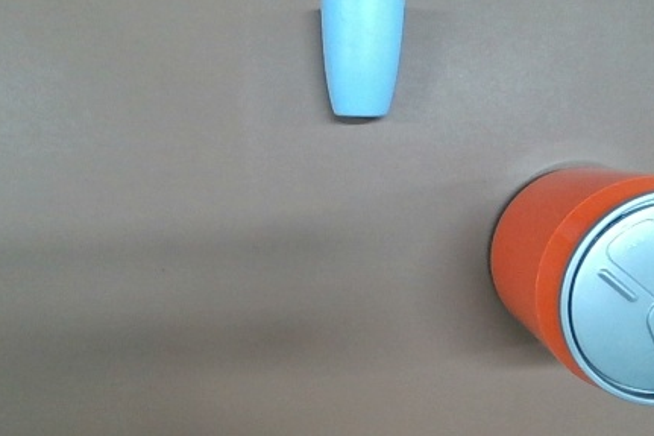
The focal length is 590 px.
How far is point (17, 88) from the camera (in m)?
0.60
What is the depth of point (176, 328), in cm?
64.9
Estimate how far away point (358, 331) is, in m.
0.65
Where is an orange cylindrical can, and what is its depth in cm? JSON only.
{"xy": [597, 246], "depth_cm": 42.3}
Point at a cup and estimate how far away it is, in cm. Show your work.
Position in the image: (361, 22)
Opposite edges: (323, 54), (399, 54)
Span in pixels = 399 - 323 = 76 px
Actual span ≈ 7.0 cm
Depth = focal length * actual span / span in pixels = 590 * 7.0 / 76 = 54.3 cm
